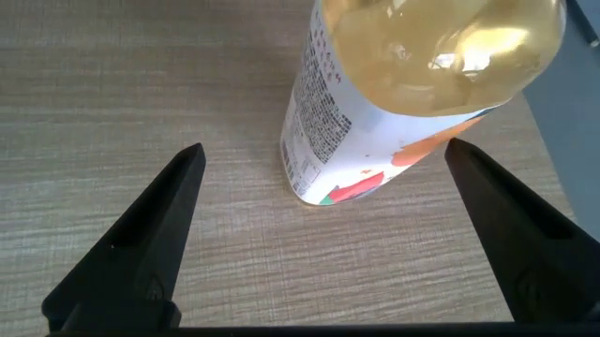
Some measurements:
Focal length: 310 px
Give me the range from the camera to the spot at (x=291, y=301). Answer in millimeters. 156 millimetres
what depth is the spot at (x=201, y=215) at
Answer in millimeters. 162 millimetres
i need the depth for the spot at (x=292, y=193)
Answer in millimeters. 175 millimetres
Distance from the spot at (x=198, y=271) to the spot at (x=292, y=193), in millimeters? 65 millimetres
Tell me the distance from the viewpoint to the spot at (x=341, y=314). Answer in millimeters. 159 millimetres
